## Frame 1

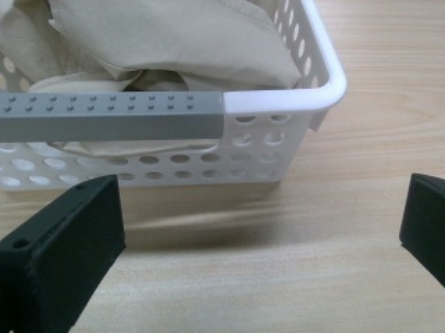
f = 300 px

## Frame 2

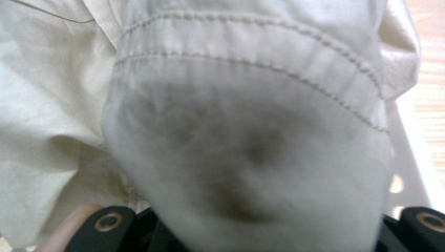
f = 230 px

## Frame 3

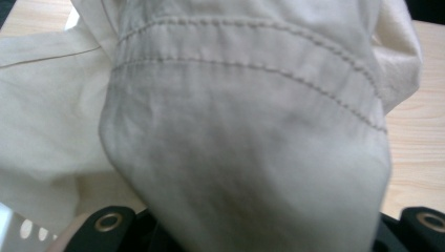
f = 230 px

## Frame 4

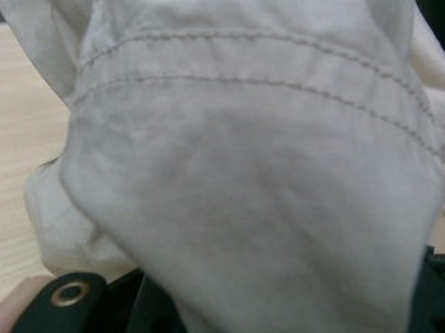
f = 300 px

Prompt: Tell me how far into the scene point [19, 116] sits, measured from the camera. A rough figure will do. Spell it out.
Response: Eleven inches

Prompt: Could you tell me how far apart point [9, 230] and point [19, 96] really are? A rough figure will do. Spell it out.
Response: Six inches

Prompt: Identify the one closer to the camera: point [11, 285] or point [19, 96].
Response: Point [11, 285]

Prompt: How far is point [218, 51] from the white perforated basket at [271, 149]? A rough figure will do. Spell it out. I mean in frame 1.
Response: Two inches

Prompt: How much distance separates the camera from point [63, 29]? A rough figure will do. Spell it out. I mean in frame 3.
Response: Ten inches

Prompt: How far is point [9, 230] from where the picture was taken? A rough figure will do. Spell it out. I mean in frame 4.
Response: Eight inches

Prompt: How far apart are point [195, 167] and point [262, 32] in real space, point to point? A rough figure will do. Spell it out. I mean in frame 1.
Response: Three inches

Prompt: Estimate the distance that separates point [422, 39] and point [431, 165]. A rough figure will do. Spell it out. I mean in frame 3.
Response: Twelve inches

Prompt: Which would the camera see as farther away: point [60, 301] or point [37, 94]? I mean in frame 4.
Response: Point [37, 94]

